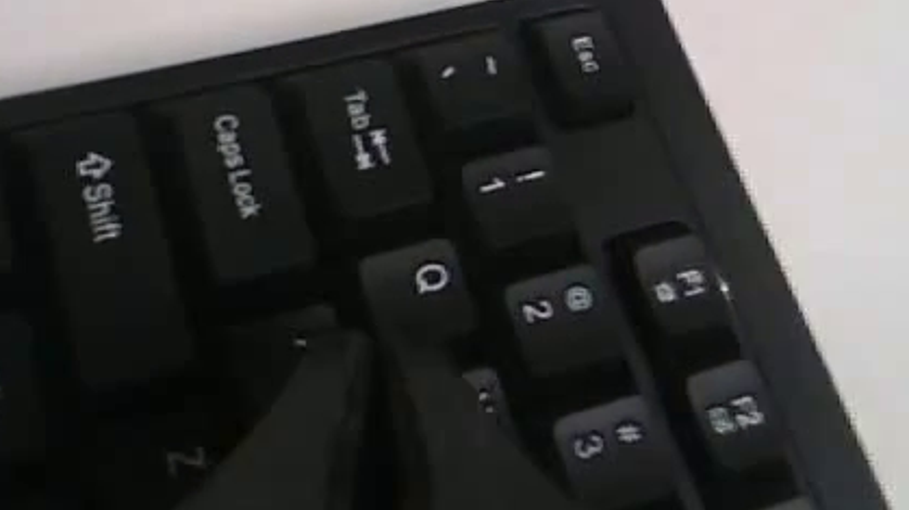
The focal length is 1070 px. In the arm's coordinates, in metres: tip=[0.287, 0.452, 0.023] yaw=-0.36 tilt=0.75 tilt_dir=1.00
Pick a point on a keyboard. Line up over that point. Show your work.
Keyboard: at (100, 228)
Spot straight below the gripper: (308, 485)
Offset right in the image ≈ -0.032 m
Offset up in the image ≈ 0.029 m
Image right, in the arm's axes = (cos(yaw), sin(yaw)) = (cos(-0.36), sin(-0.36)) = (0.936, -0.352)
Image up, in the arm's axes = (-sin(yaw), cos(yaw)) = (0.352, 0.936)
Move = offset right × image right + offset up × image up = -0.032 × (0.936, -0.352) + 0.029 × (0.352, 0.936) = (-0.020, 0.038) m
New position = tip + move = (0.287, 0.452) + (-0.020, 0.038) = (0.267, 0.490) m
Distance to move = √((-0.020)² + 0.038²) = 0.043 m
Lined up before moving (within 0.02 m)? 0.043 ≥ 0.02, so no
